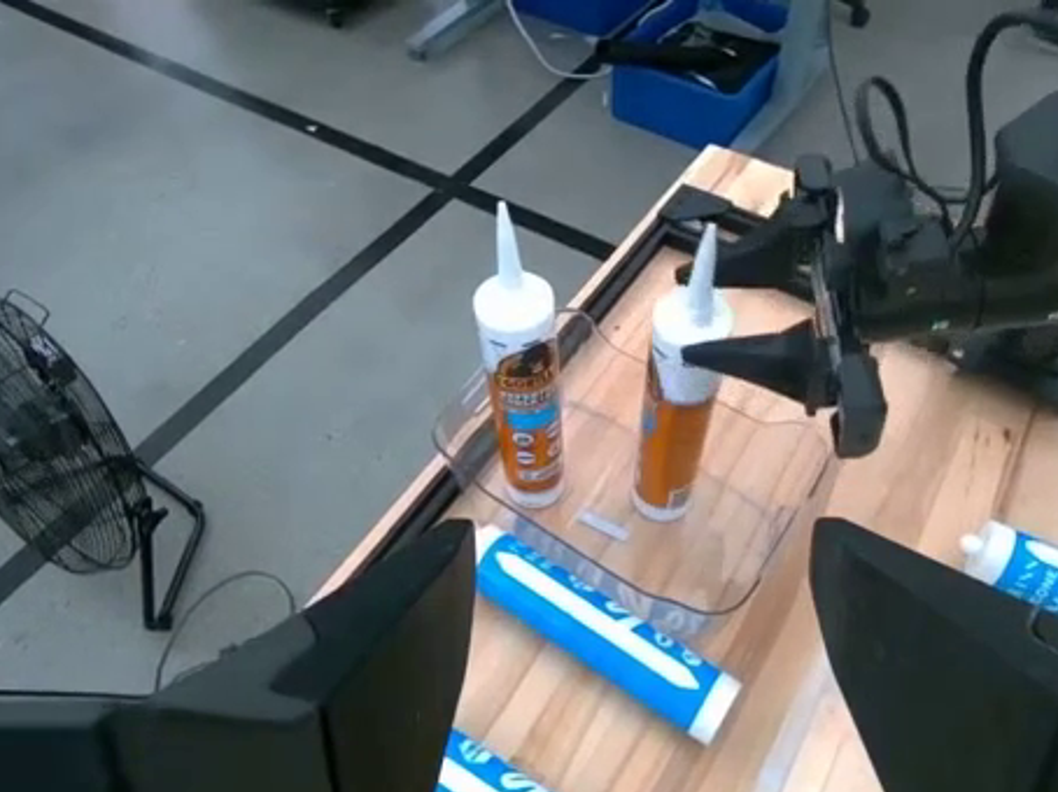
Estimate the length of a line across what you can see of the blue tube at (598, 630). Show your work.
Real size ≈ 4.7 cm
Edges: (580, 658), (617, 602)
Size in the image = √((617 − 580)² + (658 − 602)²) = 67 px
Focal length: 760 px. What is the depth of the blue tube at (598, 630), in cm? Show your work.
Distance = focal length × real size ÷ size in the image = 760 × 4.7 ÷ 67 = 53.3 cm
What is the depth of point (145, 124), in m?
2.43
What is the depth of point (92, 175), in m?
2.26
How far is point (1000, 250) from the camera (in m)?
0.37
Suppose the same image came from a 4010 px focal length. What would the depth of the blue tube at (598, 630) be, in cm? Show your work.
Distance = focal length × real size ÷ size in the image = 4010 × 4.7 ÷ 67 = 281.3 cm
